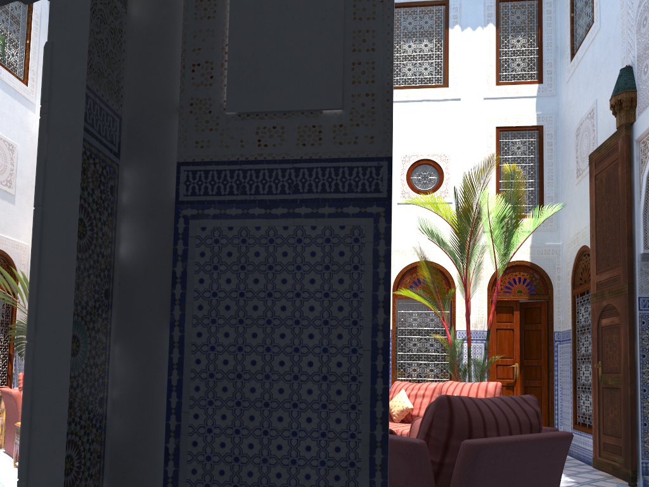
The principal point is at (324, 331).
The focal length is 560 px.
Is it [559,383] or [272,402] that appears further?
[559,383]

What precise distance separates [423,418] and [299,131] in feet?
3.40

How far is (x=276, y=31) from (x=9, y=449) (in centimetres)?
437

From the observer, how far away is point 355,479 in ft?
3.70

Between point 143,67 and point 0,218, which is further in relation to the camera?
point 0,218

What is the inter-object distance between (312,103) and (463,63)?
5.45m

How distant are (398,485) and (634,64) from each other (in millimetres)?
3752

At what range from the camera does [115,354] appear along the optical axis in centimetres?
122

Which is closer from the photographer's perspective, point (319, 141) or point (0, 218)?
point (319, 141)

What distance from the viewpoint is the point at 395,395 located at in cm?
482

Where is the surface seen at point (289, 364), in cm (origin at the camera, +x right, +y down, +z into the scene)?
(-7, 7, 116)

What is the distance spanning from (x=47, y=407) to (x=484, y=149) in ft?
18.6

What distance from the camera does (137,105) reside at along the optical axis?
126cm

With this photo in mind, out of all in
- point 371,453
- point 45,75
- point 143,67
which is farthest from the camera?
point 143,67

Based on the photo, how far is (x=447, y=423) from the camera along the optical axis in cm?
175

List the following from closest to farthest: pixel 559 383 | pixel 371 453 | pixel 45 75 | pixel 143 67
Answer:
pixel 45 75, pixel 371 453, pixel 143 67, pixel 559 383

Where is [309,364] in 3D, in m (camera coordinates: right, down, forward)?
(-0.03, 0.07, 1.16)

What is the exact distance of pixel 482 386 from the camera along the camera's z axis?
166 inches

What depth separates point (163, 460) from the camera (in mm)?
1191

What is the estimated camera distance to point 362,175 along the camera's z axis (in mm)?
1173

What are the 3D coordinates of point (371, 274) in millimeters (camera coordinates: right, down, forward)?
(98, -117, 1155)

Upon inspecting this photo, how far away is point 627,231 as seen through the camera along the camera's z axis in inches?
151

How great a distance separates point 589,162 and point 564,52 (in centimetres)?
186
